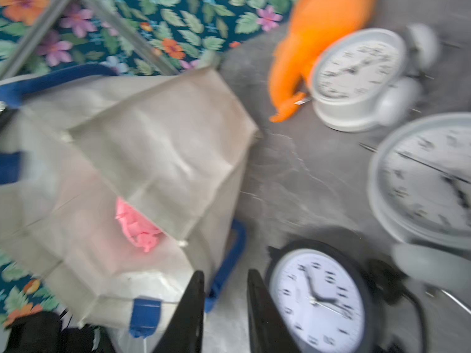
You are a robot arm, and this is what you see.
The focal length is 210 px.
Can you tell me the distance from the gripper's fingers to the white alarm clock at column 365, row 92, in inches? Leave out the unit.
9.2

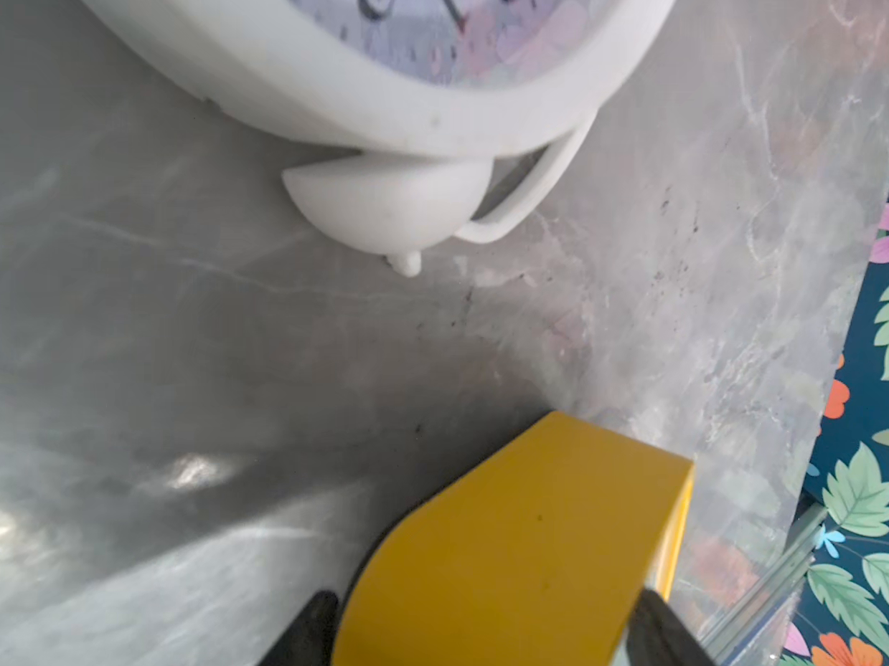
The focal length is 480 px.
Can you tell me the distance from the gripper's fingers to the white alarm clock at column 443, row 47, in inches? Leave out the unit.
3.7

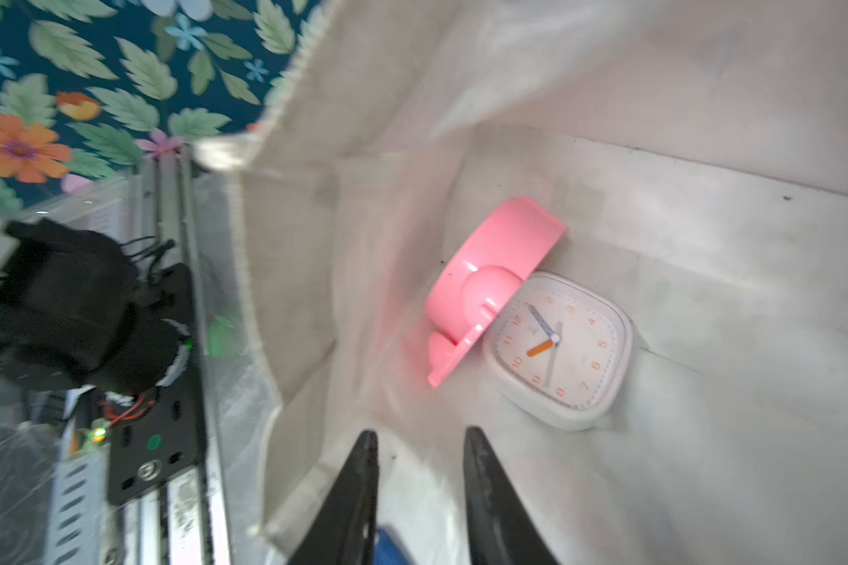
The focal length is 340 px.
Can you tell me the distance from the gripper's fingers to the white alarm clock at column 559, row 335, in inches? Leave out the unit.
7.2

